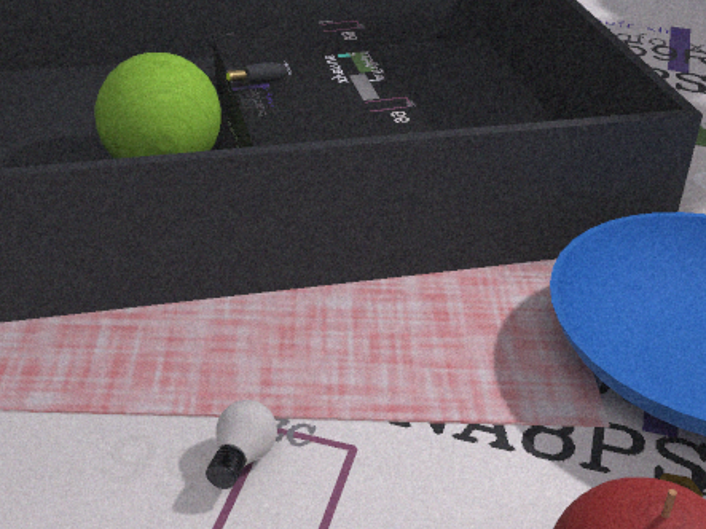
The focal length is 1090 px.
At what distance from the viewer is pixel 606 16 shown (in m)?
0.807

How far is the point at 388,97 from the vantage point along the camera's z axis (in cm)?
58.3

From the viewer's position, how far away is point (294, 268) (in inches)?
19.96

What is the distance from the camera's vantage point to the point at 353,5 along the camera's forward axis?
28.14 inches

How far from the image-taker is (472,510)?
0.410 m

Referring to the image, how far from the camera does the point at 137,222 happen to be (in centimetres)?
47.1

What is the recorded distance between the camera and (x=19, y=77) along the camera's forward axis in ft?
2.210
